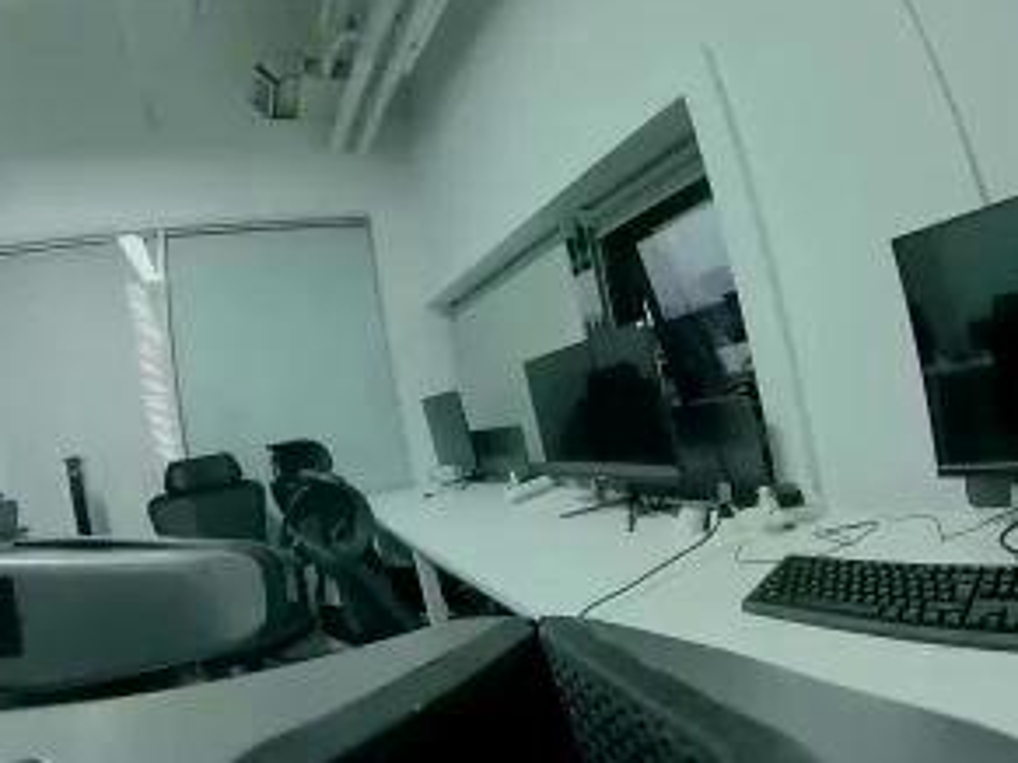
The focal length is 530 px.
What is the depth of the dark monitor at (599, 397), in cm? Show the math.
Physical size ≈ 37.2 cm
Edge pixels: (590, 336), (611, 478)
Apparent size = √((611 − 590)² + (478 − 336)²) = 144 px
Distance = focal length × physical size ÷ apparent size = 530 × 37.2 ÷ 144 = 136.9 cm
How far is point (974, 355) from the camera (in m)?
0.619
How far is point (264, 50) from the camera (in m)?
2.850
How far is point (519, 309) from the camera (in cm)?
250.8
